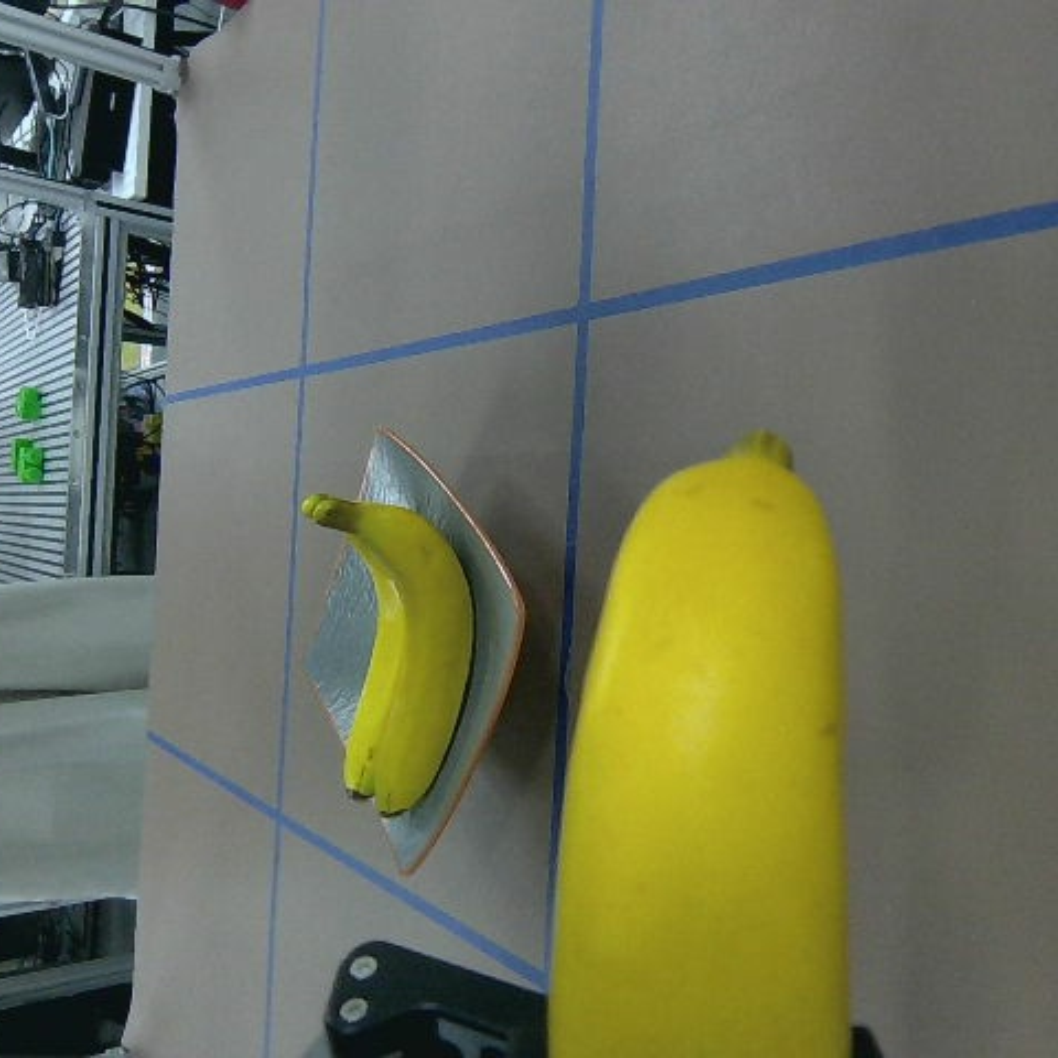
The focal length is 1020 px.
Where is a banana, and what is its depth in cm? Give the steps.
Location: (702, 882)
Opposite edges: (574, 746), (840, 746)
Size in pixels = 840 - 574 = 266 px
Actual size ≈ 3.4 cm
Distance = focal length × actual size / size in pixels = 1020 × 3.4 / 266 = 13.0 cm
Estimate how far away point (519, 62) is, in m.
0.666
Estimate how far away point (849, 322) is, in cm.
45.6
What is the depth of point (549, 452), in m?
0.623
